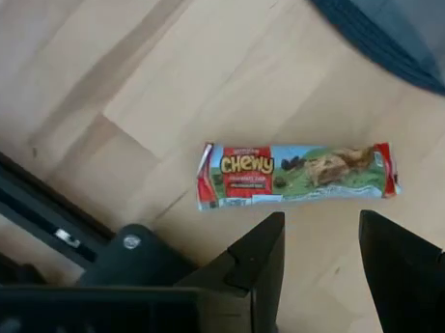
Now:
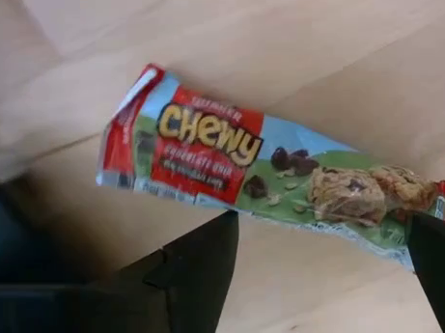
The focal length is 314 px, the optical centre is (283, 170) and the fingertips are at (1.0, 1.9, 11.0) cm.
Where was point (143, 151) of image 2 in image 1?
[218, 184]
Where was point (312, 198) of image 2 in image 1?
[309, 176]
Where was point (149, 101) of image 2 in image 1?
[212, 160]
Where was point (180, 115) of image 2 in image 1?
[230, 160]
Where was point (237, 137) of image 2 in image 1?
[261, 161]
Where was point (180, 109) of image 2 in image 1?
[228, 158]
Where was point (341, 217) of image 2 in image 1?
[328, 180]
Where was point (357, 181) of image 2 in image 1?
[328, 160]
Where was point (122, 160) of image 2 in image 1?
[208, 194]
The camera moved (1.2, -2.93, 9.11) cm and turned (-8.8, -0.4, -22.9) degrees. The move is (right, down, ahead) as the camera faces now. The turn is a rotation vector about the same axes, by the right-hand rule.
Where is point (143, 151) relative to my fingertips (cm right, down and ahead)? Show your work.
Same point in image 1: (218, 184)
Lens distortion: small
Without the rotation = (218, 184) rotated by (8.8, 0.4, 22.9) degrees = (229, 111)
Parallax in x = 229 - 143 = 86 px
Pixels from centre = 229 - 283 = -54 px
Depth = (focal length · move right - pixels from centre · move ahead) / parallax = (314 · 1.2 - (-54) · 9.11) / 86 = (376.8 - (-491.94)) / 86 = 868.74 / 86 = 10.1 cm
Right of the camera = (x - centre x) · depth / focal length = (143 - 283) · 10.1 / 314 = -4.5 cm
Down from the camera = (y - centre y) · depth / focal length = (151 - 170) · 10.1 / 314 = -0.6 cm
From the fingertips = (right, down, depth) - fingertips = (-4.5, -0.6, 10.1) - (1.0, 1.9, 11.0) = (-5.5, -2.5, -0.9) cm
If I closed now, would that point be between the fingertips? no
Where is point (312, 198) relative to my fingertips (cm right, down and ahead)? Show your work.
Same point in image 1: (309, 176)
Lens distortion: small
Without the rotation = (309, 176) rotated by (8.8, 0.4, 22.9) degrees = (316, 139)
Parallax in y = 139 - 198 = -59 px
Pixels from centre = 139 - 170 = -31 px
Depth = (focal length · move down - pixels from centre · move ahead) / parallax = (314 · (-2.93) - (-31) · 9.11) / (-59) = (-920.02 - (-282.41)) / (-59) = -637.61 / (-59) = 10.8 cm
Right of the camera = (x - centre x) · depth / focal length = (312 - 283) · 10.8 / 314 = 1.0 cm
Down from the camera = (y - centre y) · depth / focal length = (198 - 170) · 10.8 / 314 = 1.0 cm
From the fingertips = (right, down, depth) - fingertips = (1.0, 1.0, 10.8) - (1.0, 1.9, 11.0) = (0.0, -0.9, -0.2) cm
If I closed now, would that point be between the fingertips? yes
